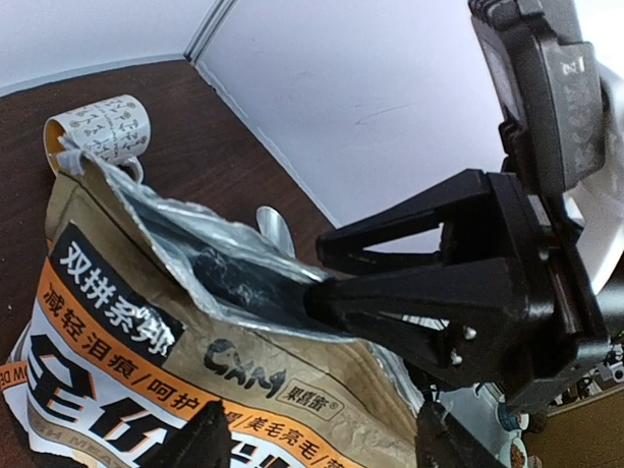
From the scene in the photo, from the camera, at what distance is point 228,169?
55.4cm

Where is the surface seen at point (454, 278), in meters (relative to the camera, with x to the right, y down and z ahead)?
(0.046, 0.014, 0.103)

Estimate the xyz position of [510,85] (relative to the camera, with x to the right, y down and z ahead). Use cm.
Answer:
(5.4, -4.1, 7.7)

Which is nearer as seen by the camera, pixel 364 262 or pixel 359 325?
pixel 359 325

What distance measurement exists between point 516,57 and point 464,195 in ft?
0.229

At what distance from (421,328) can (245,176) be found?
48.7 cm

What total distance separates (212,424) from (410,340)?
3.33 inches

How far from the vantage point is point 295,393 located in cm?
14.3

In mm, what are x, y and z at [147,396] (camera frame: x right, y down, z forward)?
(-69, 67, 121)

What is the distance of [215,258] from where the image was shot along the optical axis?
0.113 m

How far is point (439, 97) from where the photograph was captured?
52.8 cm

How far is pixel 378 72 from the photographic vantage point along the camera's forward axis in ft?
1.817

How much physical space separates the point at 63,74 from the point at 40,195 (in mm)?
252

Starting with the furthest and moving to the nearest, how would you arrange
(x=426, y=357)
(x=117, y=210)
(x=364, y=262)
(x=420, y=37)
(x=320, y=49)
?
(x=320, y=49) → (x=420, y=37) → (x=364, y=262) → (x=426, y=357) → (x=117, y=210)

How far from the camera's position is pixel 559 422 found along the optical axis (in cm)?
204.4

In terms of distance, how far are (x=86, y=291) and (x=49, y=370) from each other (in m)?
0.049

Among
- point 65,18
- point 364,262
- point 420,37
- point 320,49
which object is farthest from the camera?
point 320,49

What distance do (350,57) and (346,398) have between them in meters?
0.572

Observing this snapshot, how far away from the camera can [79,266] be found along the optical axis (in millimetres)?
103

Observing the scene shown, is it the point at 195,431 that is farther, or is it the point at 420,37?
the point at 420,37

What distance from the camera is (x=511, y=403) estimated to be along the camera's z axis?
0.337 ft

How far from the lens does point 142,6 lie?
17.73 inches

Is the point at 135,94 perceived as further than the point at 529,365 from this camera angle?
Yes
